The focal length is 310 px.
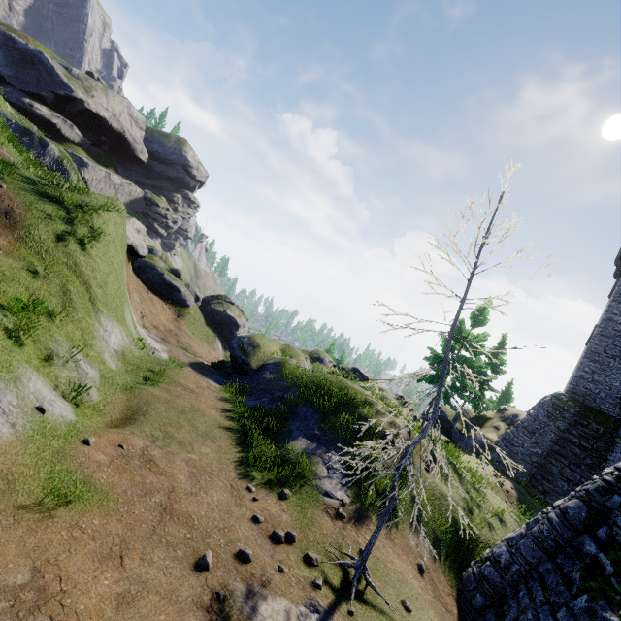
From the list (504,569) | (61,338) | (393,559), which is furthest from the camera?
(61,338)

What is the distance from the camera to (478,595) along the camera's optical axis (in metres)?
8.66

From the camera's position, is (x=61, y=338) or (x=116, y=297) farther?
(x=116, y=297)

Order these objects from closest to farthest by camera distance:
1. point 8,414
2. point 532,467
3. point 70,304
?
point 8,414 → point 70,304 → point 532,467

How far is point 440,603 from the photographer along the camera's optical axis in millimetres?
8234

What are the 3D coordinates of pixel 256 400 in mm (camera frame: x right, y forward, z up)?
(-2665, 15367, -4442)

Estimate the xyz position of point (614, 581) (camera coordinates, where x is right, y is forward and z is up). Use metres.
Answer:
(5.98, 6.10, -5.33)

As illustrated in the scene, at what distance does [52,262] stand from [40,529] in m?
9.92

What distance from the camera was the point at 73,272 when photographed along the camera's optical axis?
1223 cm

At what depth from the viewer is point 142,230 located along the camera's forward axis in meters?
23.2

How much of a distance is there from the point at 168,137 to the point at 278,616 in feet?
274

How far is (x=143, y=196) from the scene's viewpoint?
64.9 meters

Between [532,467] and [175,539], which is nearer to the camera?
[175,539]

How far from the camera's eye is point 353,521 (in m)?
8.51

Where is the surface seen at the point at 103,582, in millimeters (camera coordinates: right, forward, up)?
(-3028, 4539, -3979)

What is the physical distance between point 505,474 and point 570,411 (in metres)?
6.86

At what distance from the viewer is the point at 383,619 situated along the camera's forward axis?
19.9ft

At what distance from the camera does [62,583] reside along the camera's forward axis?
4297 millimetres

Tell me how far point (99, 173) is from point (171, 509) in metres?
61.7

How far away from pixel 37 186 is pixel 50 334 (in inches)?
314

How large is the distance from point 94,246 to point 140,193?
5922cm

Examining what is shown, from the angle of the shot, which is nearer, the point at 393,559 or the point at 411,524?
the point at 393,559

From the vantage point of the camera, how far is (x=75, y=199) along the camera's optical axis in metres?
14.5
